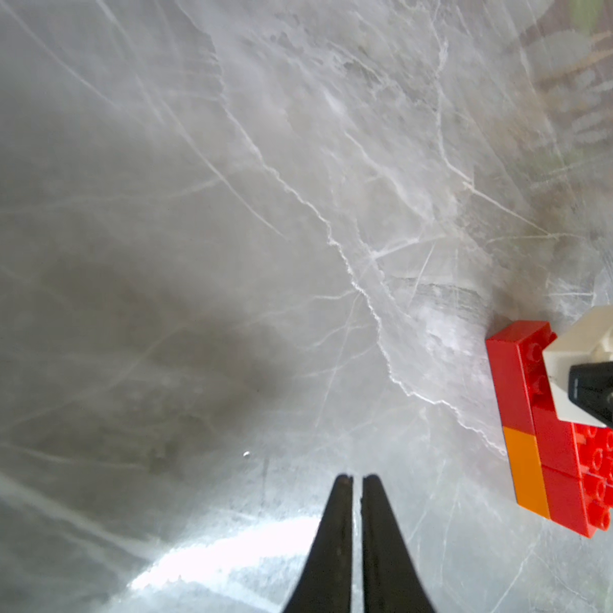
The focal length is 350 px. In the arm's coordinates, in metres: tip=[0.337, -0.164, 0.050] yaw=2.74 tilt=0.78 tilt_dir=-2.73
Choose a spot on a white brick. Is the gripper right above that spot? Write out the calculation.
White brick: at (578, 351)
Where the gripper would land: (297, 456)
Gap right in the image ≈ 0.108 m
Gap up in the image ≈ 0.034 m
Image right, in the arm's axes = (cos(yaw), sin(yaw)) = (cos(2.74), sin(2.74)) = (-0.920, 0.391)
Image up, in the arm's axes = (-sin(yaw), cos(yaw)) = (-0.391, -0.920)
Move = gap right · image right + gap up · image up = 0.108 · (-0.920, 0.391) + 0.034 · (-0.391, -0.920) = (-0.113, 0.011) m
New position = tip + move = (0.337, -0.164) + (-0.113, 0.011) = (0.224, -0.153) m
Length of the move = √((-0.113)² + 0.011²) = 0.114 m
Lined up (within 0.02 m)? 0.114 ≥ 0.02, so no
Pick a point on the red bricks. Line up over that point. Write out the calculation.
Red bricks: at (562, 456)
Where the gripper would land: (297, 456)
Gap right in the image ≈ 0.128 m
Gap up in the image ≈ -0.016 m
Image right, in the arm's axes = (cos(yaw), sin(yaw)) = (cos(2.74), sin(2.74)) = (-0.920, 0.391)
Image up, in the arm's axes = (-sin(yaw), cos(yaw)) = (-0.391, -0.920)
Move = gap right · image right + gap up · image up = 0.128 · (-0.920, 0.391) + (-0.016) · (-0.391, -0.920) = (-0.112, 0.065) m
New position = tip + move = (0.337, -0.164) + (-0.112, 0.065) = (0.225, -0.099) m
Length of the move = √((-0.112)² + 0.065²) = 0.129 m
Lined up before the move (within 0.02 m)? 0.129 ≥ 0.02, so no
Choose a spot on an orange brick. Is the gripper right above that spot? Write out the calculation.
Orange brick: at (526, 472)
Where the gripper would land: (297, 456)
Gap right in the image ≈ 0.133 m
Gap up in the image ≈ -0.031 m
Image right, in the arm's axes = (cos(yaw), sin(yaw)) = (cos(2.74), sin(2.74)) = (-0.920, 0.391)
Image up, in the arm's axes = (-sin(yaw), cos(yaw)) = (-0.391, -0.920)
Move = gap right · image right + gap up · image up = 0.133 · (-0.920, 0.391) + (-0.031) · (-0.391, -0.920) = (-0.110, 0.081) m
New position = tip + move = (0.337, -0.164) + (-0.110, 0.081) = (0.227, -0.083) m
Length of the move = √((-0.110)² + 0.081²) = 0.137 m
Lined up (within 0.02 m)? 0.137 ≥ 0.02, so no
